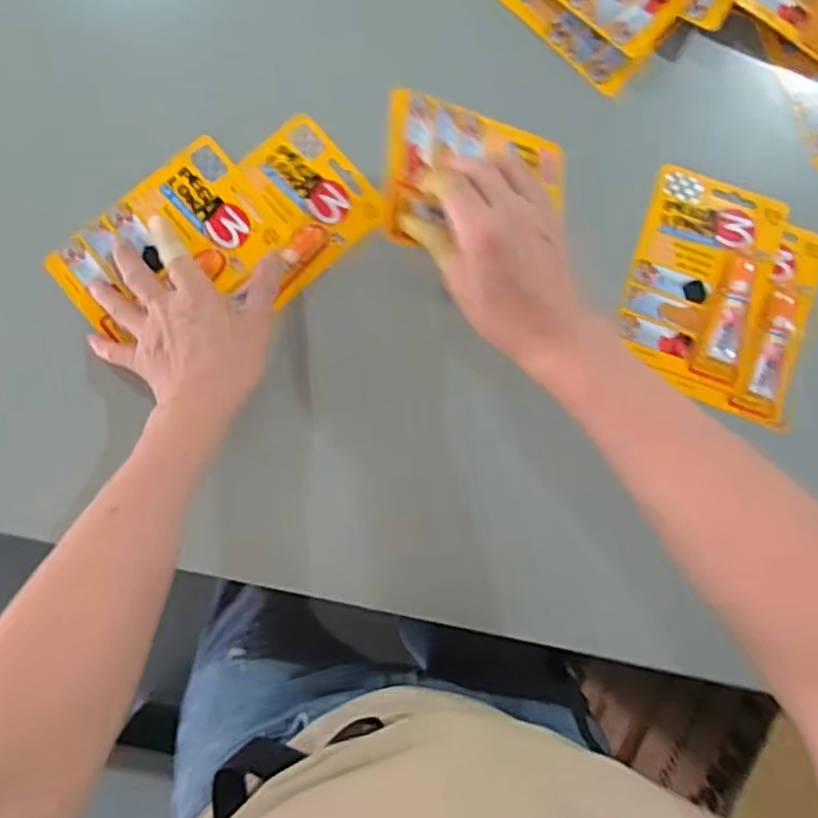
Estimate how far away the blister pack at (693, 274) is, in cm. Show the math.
Endpoints: (730, 184), (665, 377)
True size ≈ 16.5 cm
Apparent size = √((730 − 665)² + (377 − 184)²) = 204 px
Focal length ≈ 690 px
Depth = focal length × true size / apparent size = 690 × 16.5 / 204 = 55.8 cm
